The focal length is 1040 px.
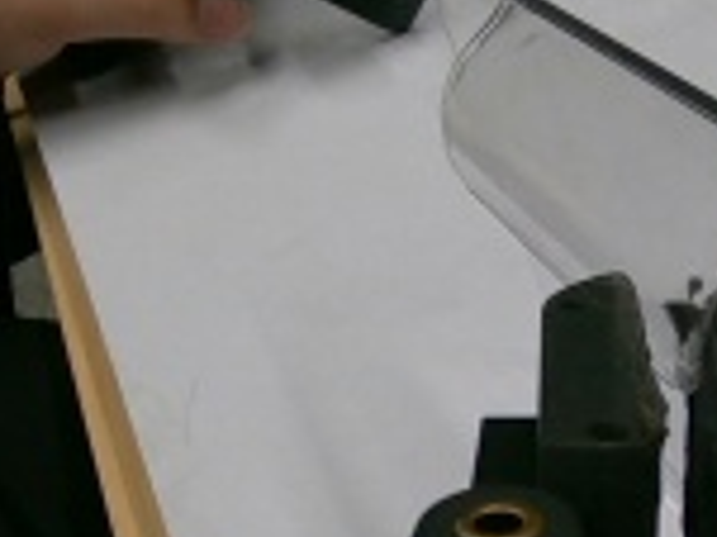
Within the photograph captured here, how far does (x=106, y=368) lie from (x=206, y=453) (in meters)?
0.06

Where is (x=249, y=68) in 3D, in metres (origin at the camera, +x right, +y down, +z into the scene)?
(-0.038, -0.074, 0.410)

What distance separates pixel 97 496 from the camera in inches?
12.64

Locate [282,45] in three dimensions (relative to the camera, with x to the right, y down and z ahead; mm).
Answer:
(-26, -86, 420)

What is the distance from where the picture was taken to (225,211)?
1.089 ft

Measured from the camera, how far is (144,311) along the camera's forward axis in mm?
301

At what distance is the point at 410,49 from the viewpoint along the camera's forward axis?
383 millimetres

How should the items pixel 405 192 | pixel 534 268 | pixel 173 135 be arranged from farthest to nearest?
pixel 173 135, pixel 405 192, pixel 534 268

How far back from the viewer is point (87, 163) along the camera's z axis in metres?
0.39

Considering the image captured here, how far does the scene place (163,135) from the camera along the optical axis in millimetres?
387

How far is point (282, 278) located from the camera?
0.29m

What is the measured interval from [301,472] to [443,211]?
95 millimetres

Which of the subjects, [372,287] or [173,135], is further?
[173,135]

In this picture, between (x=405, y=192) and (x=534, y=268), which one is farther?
(x=405, y=192)

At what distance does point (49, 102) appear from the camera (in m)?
0.44

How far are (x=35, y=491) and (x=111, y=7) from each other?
16.5 centimetres

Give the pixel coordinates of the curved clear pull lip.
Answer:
(690, 301)

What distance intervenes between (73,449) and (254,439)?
116 mm
